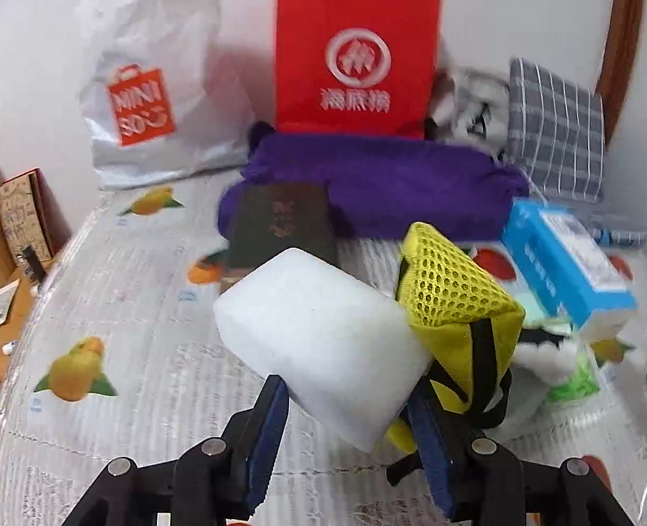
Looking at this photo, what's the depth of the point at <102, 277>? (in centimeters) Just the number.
28.5

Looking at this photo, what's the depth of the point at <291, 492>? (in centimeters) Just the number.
15.6

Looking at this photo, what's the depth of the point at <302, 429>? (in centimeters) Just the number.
18.7

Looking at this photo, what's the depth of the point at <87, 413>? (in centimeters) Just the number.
17.8

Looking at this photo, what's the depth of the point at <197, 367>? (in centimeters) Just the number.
21.8

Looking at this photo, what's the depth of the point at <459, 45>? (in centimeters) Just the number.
47.8

